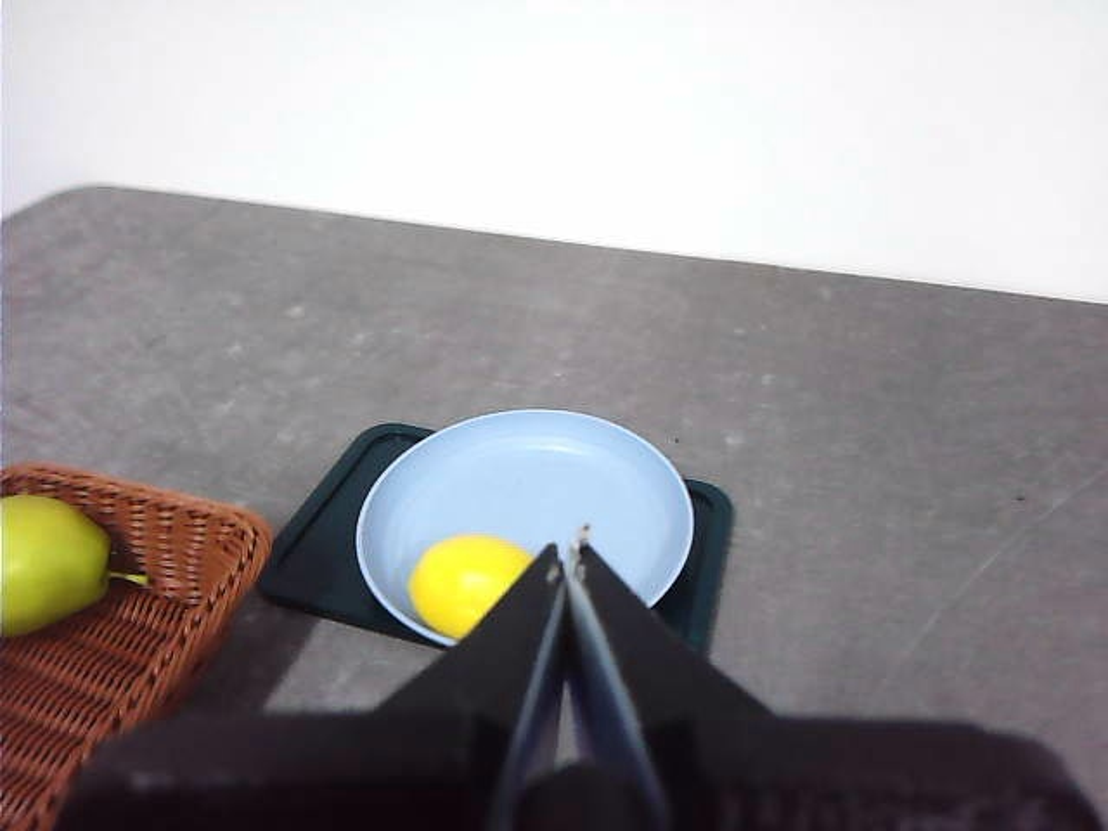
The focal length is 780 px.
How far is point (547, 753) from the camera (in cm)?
10.6
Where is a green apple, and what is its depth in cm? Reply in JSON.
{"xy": [51, 558], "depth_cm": 40.3}
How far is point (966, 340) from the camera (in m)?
0.67
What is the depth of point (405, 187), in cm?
84.7
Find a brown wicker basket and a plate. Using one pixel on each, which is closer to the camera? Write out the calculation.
Brown wicker basket: at (104, 643), depth ~ 42.1 cm
Plate: at (539, 476), depth ~ 52.0 cm
Compare the depths: 42.1 < 52.0
Answer: brown wicker basket
